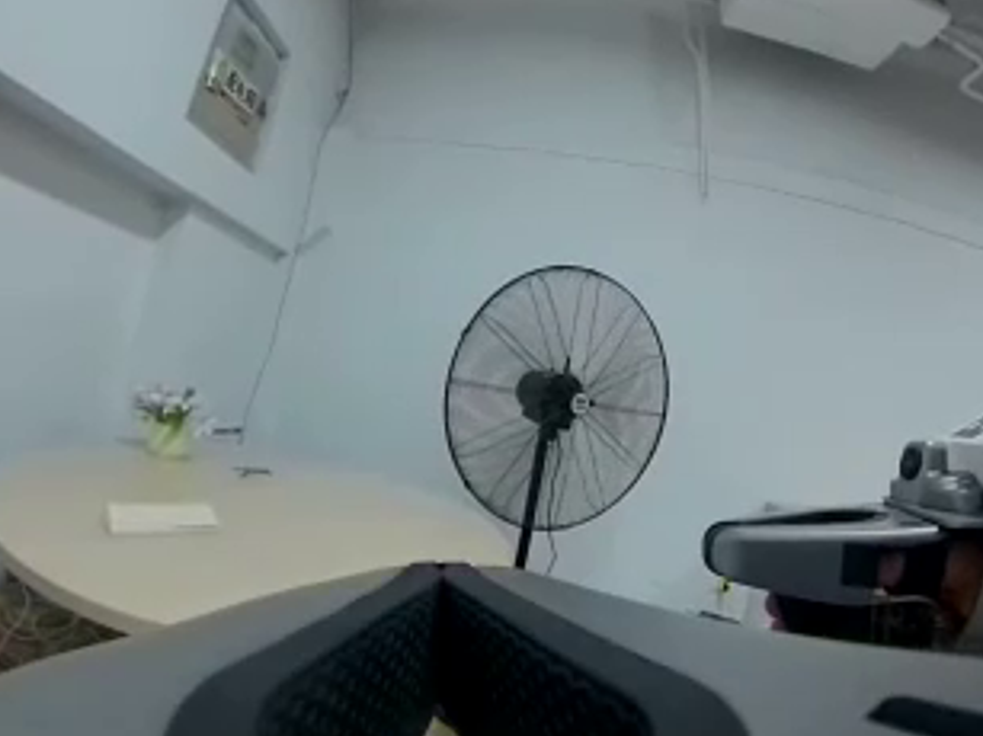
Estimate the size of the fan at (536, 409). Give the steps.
Actual span ≈ 70.3 cm
Opposite edges: (455, 462), (655, 335)
Apparent span = √((655 − 455)² + (462 − 335)²) = 237 px
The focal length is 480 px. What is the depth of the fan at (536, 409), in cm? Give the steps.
Depth = focal length × actual span / apparent span = 480 × 70.3 / 237 = 142.4 cm
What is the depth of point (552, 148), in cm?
208.8
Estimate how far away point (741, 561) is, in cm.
19.3
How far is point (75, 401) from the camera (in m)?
1.233
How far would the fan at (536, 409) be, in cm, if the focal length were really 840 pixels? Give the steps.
Depth = focal length × actual span / apparent span = 840 × 70.3 / 237 = 249.2 cm
